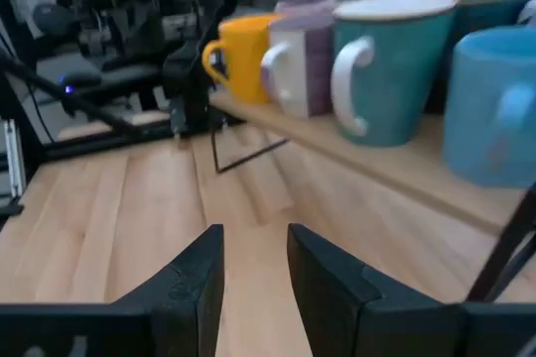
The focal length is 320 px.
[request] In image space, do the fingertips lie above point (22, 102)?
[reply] No.
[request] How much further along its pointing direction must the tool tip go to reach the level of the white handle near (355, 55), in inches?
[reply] It's 6.9 in.
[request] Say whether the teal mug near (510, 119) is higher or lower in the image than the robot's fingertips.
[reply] In the image, the teal mug near (510, 119) appears higher than the robot's fingertips.
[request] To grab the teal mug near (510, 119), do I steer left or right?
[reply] Right, judging by the image.
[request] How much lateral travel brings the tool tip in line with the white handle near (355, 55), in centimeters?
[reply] 9.0 cm right to line up with the white handle near (355, 55).
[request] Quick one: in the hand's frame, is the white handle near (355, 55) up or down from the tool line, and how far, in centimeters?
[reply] The up/down offset of the white handle near (355, 55) from the tool axis, in the gripper's frame, is 6.0 cm up.
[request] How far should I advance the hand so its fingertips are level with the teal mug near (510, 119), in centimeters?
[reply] 9.2 cm ahead.
